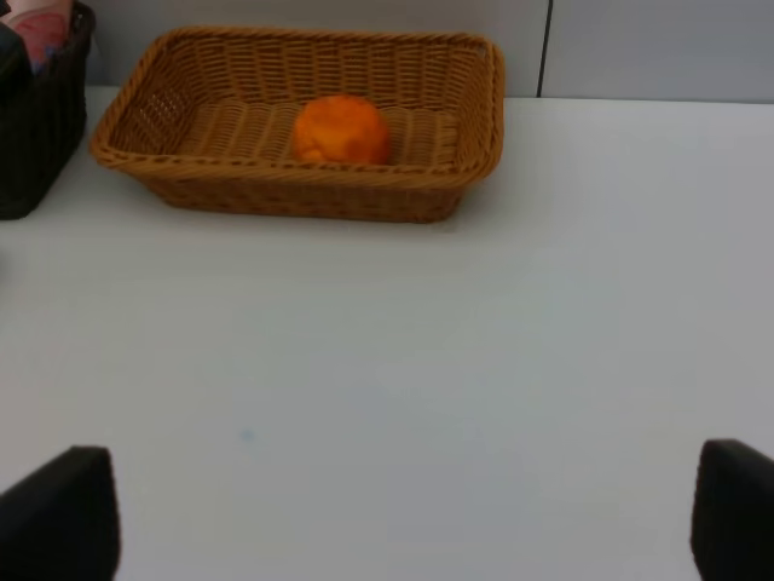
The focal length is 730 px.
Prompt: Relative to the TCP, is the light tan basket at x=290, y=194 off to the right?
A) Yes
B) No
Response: B

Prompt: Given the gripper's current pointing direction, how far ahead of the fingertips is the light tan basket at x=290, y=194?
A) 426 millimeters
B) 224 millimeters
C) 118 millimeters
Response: A

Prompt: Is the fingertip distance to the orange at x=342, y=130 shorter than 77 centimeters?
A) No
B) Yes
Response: B

